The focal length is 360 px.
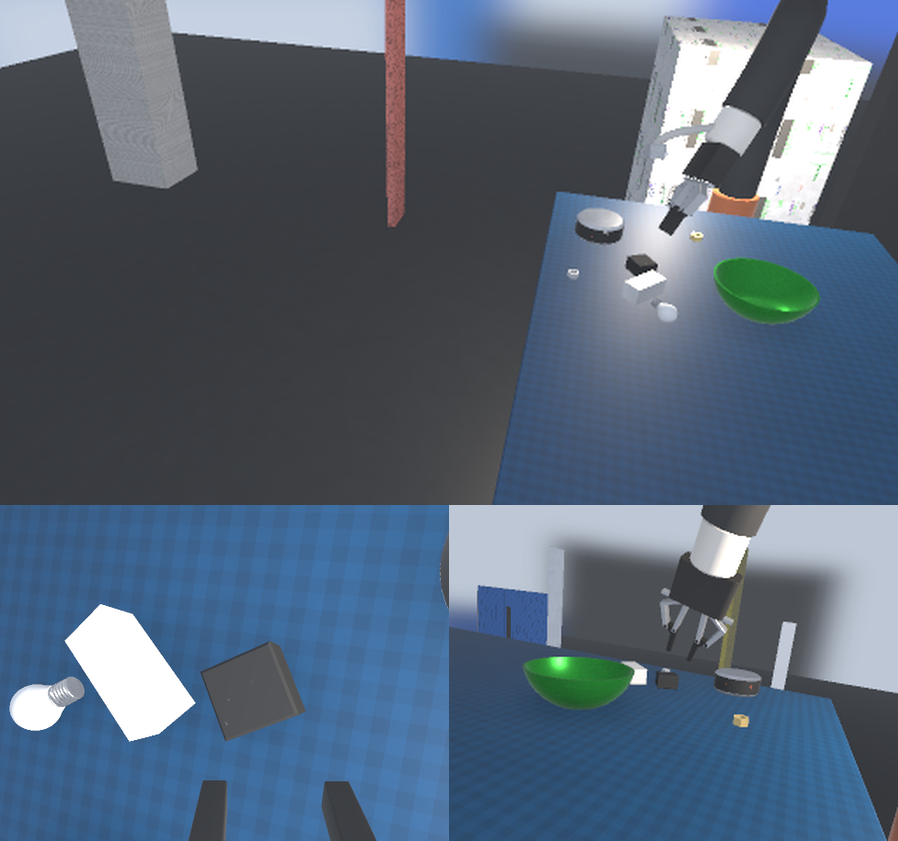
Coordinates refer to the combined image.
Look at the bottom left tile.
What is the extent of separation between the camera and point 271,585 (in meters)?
0.180

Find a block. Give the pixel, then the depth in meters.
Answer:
(252,690), 0.158 meters

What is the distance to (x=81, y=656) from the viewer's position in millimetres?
187

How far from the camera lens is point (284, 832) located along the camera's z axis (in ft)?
0.572

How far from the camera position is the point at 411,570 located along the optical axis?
0.158m

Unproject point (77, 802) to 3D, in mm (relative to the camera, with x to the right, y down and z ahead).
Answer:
(-89, 78, 219)

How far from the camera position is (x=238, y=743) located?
18.4cm

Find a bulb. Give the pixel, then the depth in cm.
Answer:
[44,702], 20.2 cm

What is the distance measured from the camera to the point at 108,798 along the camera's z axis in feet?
0.694

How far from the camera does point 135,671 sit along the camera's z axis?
17.5 centimetres

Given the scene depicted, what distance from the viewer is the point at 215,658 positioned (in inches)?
7.48
